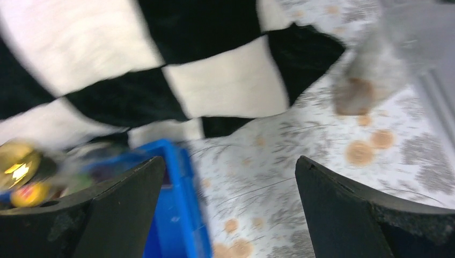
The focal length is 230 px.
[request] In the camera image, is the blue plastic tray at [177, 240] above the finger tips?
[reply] No.
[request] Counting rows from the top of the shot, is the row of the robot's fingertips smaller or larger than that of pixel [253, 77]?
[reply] Larger.
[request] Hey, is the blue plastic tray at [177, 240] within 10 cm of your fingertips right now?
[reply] No.
